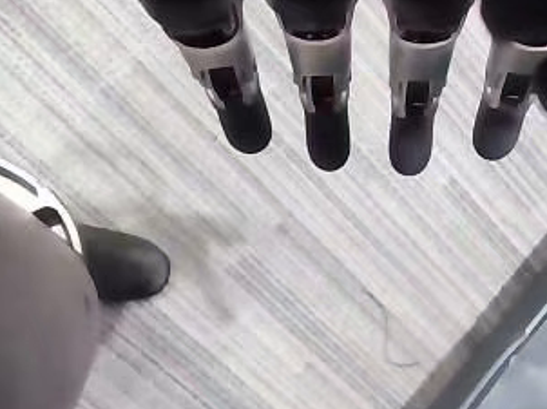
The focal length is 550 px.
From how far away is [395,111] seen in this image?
0.167 meters

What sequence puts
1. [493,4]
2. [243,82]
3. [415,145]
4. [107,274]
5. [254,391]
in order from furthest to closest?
[254,391] > [107,274] > [415,145] > [243,82] > [493,4]

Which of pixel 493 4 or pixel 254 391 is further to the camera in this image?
pixel 254 391

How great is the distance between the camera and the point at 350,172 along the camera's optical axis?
0.635 metres

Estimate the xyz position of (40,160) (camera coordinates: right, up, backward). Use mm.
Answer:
(-211, 37, -590)

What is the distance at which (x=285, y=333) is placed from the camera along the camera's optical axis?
600mm

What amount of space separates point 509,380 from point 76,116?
0.494m

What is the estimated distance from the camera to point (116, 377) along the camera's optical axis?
1.873 ft

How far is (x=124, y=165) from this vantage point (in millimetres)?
600

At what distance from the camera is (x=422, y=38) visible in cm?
13.1

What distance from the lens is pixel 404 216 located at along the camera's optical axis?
2.092 feet

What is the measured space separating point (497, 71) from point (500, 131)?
28 millimetres

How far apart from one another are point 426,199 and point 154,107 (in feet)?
1.007

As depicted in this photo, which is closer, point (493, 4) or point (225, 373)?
point (493, 4)

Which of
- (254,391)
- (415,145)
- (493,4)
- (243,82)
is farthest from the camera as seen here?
(254,391)

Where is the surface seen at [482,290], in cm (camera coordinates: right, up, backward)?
(25.5, -10.2, -63.9)

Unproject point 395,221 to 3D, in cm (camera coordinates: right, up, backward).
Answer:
(14.2, -1.8, -63.5)

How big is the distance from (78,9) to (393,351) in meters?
0.468

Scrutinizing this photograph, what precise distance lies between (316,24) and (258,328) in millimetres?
503

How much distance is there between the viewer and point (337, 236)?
62.4cm

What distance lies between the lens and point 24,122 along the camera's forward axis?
59.2 cm

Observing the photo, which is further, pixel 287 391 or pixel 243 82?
pixel 287 391

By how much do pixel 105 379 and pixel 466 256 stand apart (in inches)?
16.40
